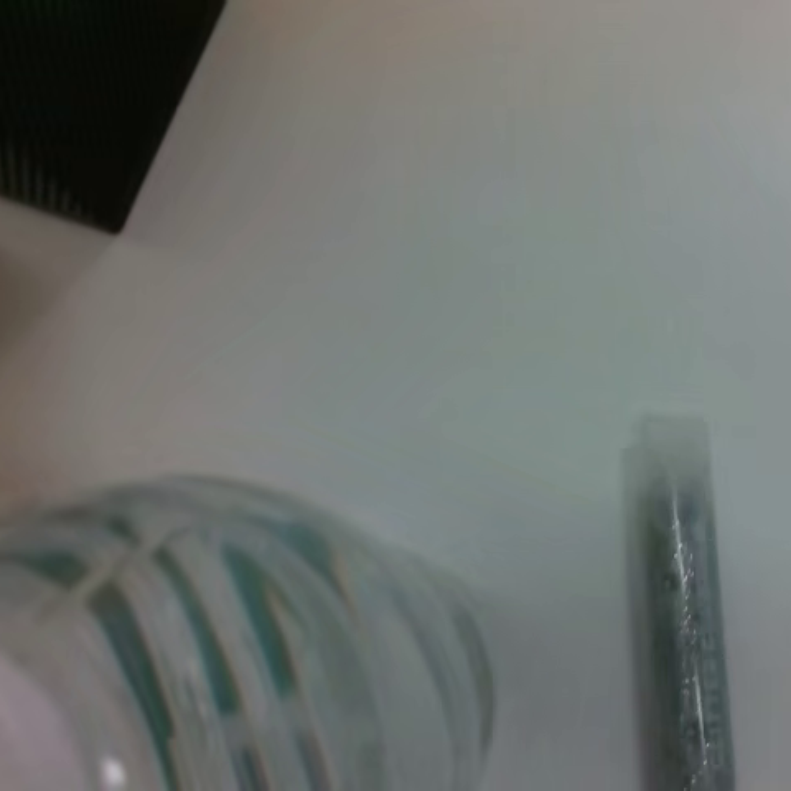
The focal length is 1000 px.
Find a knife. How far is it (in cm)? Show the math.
Pixel: (678, 612)
Opposite edges: (630, 607), (720, 600)
Size in the image = √((720 − 630)² + (607 − 600)²) = 90 px
Physical size ≈ 1.8 cm
Distance = focal length × physical size / size in the image = 1000 × 1.8 / 90 = 20.0 cm
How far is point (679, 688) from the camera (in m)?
0.204
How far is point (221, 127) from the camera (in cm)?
24.0
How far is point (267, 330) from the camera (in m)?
0.227
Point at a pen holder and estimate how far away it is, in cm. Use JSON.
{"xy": [65, 99], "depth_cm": 19.9}
